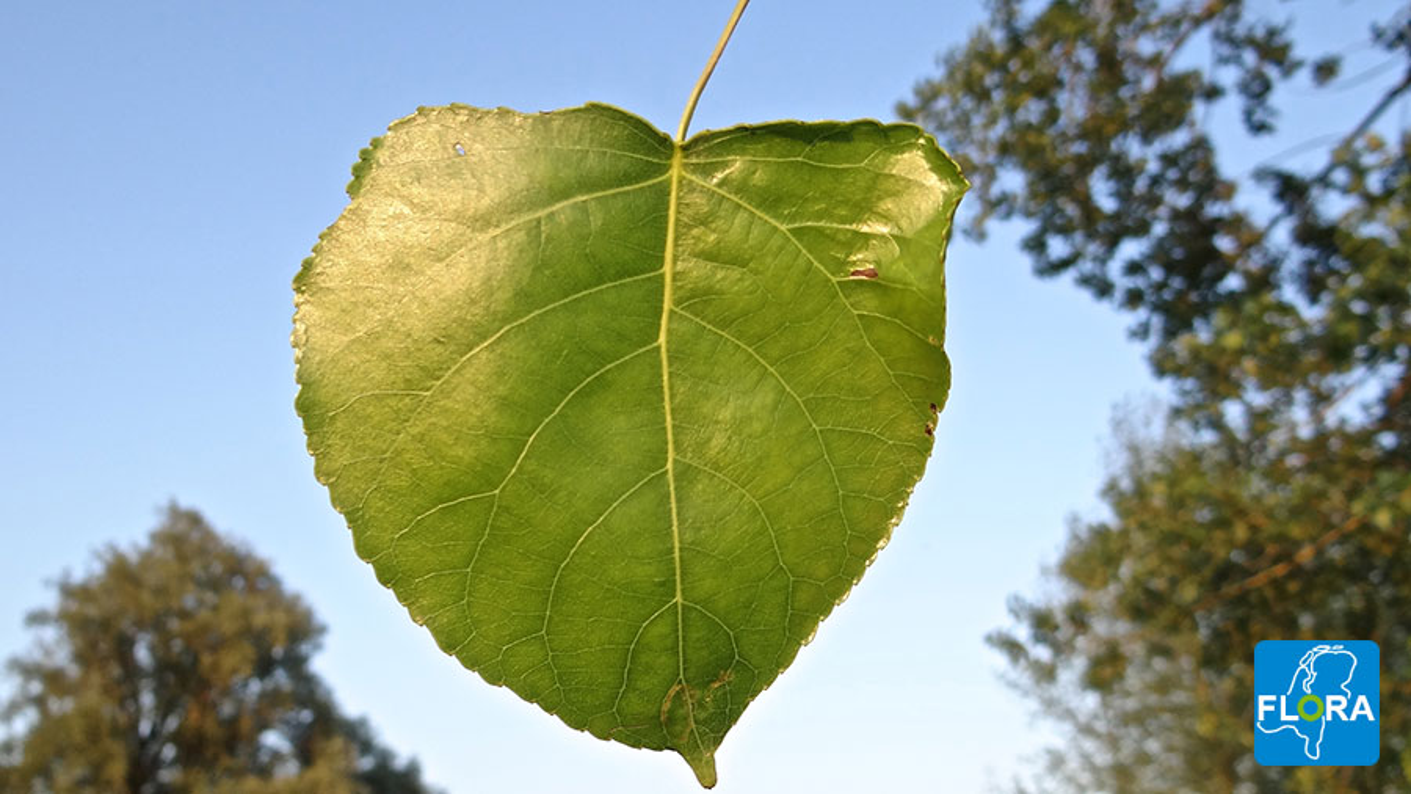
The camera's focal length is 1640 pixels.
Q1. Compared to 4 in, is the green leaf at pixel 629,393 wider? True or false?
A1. false

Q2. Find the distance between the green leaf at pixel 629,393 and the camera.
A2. It's roughly 20.1 cm from the lens.

